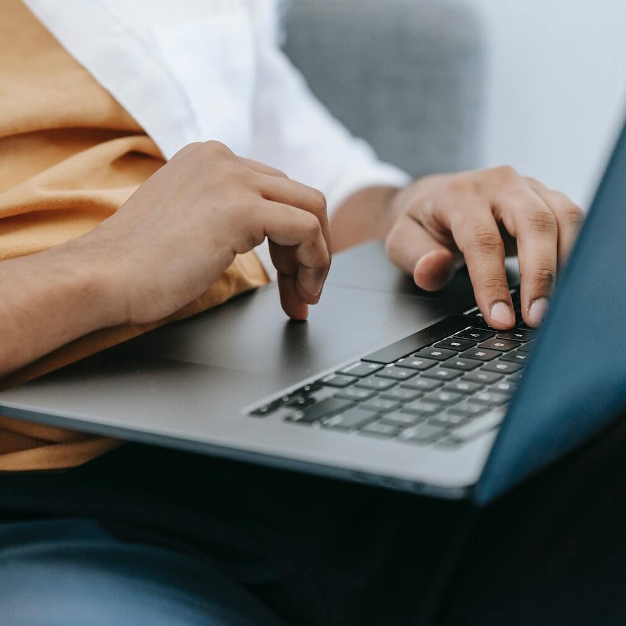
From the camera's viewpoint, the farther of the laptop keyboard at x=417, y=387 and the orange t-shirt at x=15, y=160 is the orange t-shirt.
